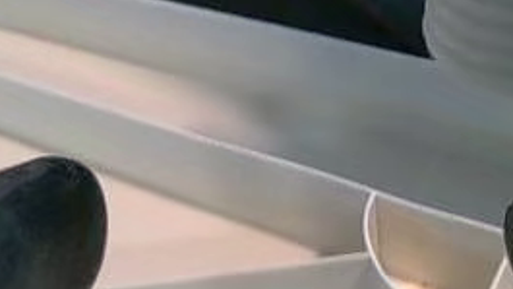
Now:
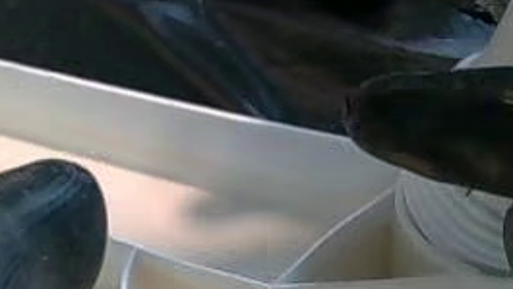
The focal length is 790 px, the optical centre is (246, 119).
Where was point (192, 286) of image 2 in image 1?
[425, 231]
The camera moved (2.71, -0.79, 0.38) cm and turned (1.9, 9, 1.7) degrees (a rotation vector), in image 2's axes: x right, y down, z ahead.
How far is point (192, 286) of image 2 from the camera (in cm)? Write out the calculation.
Match in image 1: (425, 231)
Lens distortion: small
Corrected for the turn = (425, 231) rotated by (-1.9, -9, -1.7) degrees = (302, 252)
Disparity in x = 302 − 192 = 110 px
Pixels from centre = 302 − 246 = 56 px
Depth = (focal length × move right − pixels from centre × move ahead) ÷ disparity = (790 × 2.71 − 56 × 0.38) ÷ 110 = (2140.9 − 21.28) ÷ 110 = 2119.62 ÷ 110 = 19.3 cm
